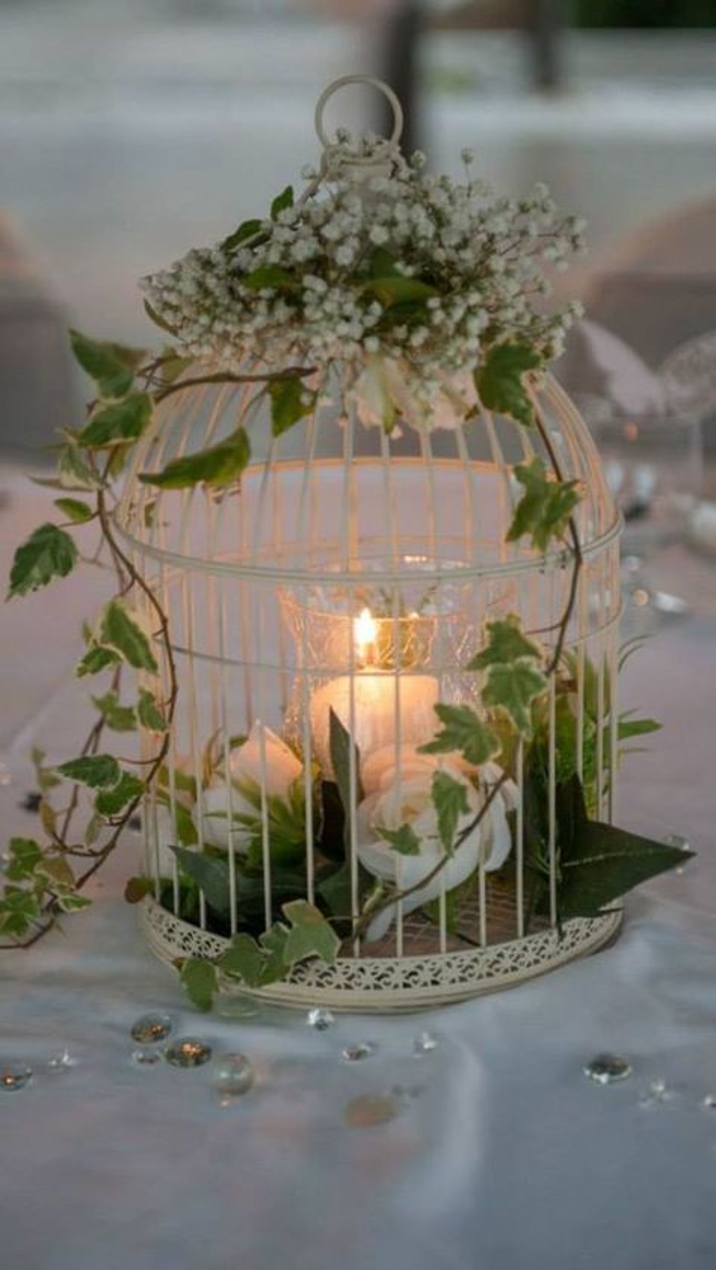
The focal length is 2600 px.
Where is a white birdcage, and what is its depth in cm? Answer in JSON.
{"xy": [376, 660], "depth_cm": 111.5}
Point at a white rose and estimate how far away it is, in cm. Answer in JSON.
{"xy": [425, 826], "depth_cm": 102.8}
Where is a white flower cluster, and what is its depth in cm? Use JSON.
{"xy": [373, 275], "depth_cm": 99.1}
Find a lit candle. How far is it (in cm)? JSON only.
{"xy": [372, 702], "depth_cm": 109.7}
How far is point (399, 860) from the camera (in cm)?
102.9
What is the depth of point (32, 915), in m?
1.094
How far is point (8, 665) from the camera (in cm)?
144.3
